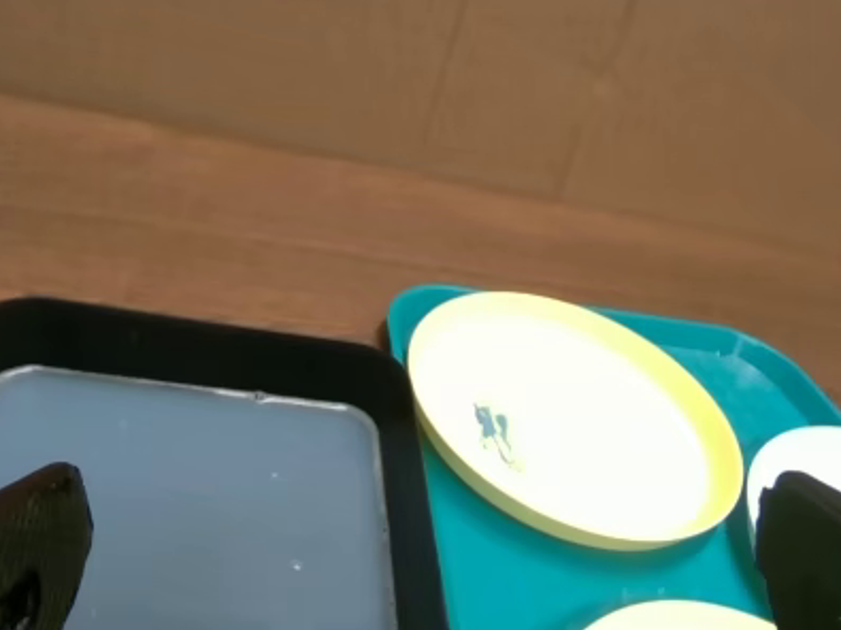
Is the fingertip distance to the plate @ 578,426 shorter than 0.1 m? Write 1 for yes and 0 for no.
Answer:
0
